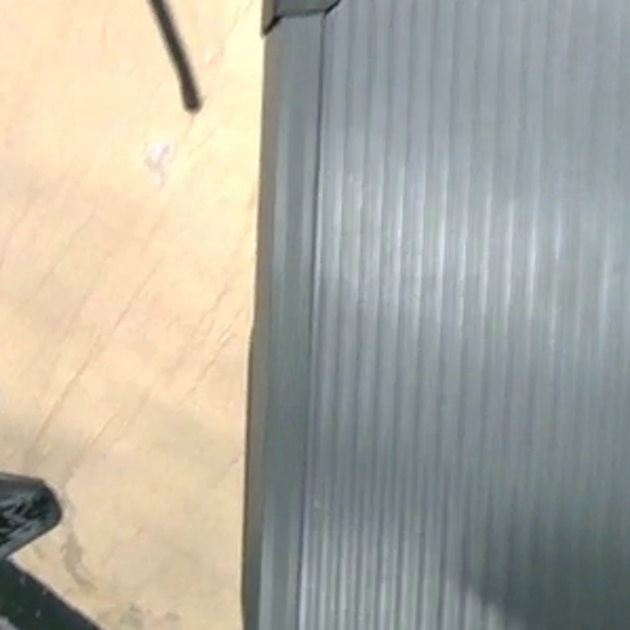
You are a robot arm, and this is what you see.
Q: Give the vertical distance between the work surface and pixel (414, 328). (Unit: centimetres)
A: roughly 9.8 cm
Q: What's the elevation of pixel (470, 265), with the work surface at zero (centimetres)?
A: roughly 9.8 cm
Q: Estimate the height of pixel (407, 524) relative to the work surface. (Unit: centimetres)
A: roughly 9.7 cm
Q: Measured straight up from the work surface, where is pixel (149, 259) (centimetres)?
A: roughly 0.0 cm
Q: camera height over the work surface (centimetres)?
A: roughly 27.4 cm
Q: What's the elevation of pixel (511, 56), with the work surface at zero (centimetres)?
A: roughly 9.8 cm
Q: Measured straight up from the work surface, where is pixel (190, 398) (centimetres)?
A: roughly 0.0 cm
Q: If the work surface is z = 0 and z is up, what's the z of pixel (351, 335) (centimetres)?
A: roughly 9.8 cm
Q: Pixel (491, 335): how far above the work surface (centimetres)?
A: roughly 9.8 cm
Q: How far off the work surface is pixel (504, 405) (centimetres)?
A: roughly 9.8 cm
